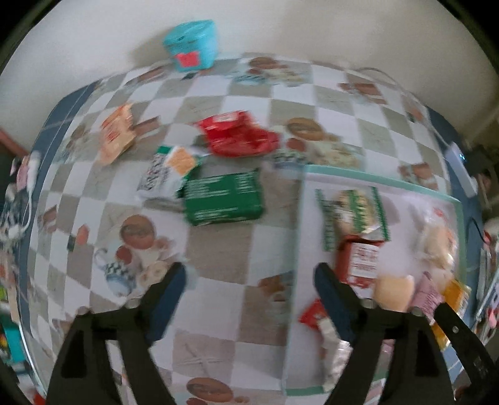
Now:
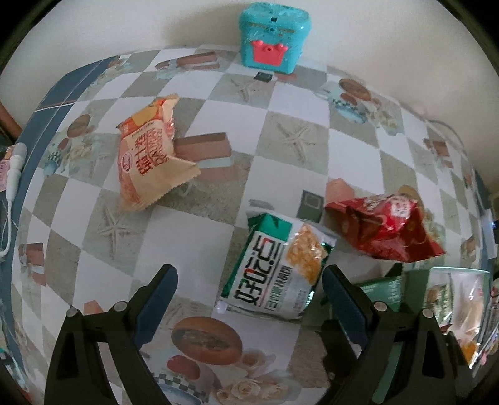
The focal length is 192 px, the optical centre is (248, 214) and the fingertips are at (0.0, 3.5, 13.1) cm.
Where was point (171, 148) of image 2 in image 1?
[125, 129]
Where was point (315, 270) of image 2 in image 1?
[185, 168]
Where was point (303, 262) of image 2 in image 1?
[176, 164]
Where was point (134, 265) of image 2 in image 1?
[107, 195]
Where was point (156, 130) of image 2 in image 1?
[116, 120]
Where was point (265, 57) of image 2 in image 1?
[187, 63]
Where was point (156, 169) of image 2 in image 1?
[116, 139]
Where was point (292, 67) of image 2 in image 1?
[209, 63]
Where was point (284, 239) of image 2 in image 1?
[167, 154]
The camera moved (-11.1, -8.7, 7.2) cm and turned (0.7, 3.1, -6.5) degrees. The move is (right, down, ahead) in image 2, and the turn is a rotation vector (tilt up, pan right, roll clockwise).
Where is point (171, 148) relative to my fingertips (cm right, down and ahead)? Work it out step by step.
Same point in image 1: (125, 129)
Lens distortion: too large to triangulate
Depth by eye ≈ 12.1 cm
Right of the camera ≈ -5.4 cm
Down from the camera ≈ -4.6 cm
Offset = (right, down, depth) − fingertips = (-5.4, -4.6, 12.1) − (0.0, 3.5, 13.1) = (-5.4, -8.1, -1.0) cm
Between the fingers? no
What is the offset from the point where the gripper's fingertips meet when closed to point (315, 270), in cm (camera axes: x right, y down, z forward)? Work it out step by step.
Same point in image 1: (185, 168)
Lens distortion: small
Corrected for the turn = (185, 168) rotated by (-0.7, -3.1, 6.5) degrees = (179, 162)
Shift in x = 179 − 315 = -136 px
Pixels from centre = 179 − 248 = -69 px
Depth = (focal length × move right − pixels from centre × move ahead) ÷ shift = (192 × (-11.1) − (-69) × 7.2) ÷ (-136) = (-2131.2 − (-496.8)) ÷ (-136) = -1634.4 ÷ (-136) = 12.0 cm
Right of the camera ≈ 4.5 cm
Down from the camera ≈ 3.8 cm
Offset = (right, down, depth) − fingertips = (4.5, 3.8, 12.0) − (0.0, 3.5, 13.1) = (4.5, 0.3, -1.1) cm
Between the fingers? maybe
